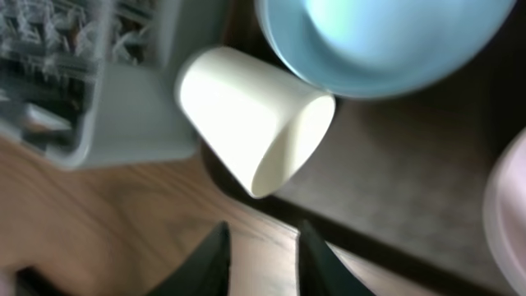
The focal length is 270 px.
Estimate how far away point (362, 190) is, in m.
0.180
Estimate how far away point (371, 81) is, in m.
0.166
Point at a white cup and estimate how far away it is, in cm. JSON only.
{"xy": [260, 114], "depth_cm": 13.0}
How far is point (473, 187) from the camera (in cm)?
15.4
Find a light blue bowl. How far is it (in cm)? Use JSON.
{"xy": [351, 78], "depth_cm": 16.9}
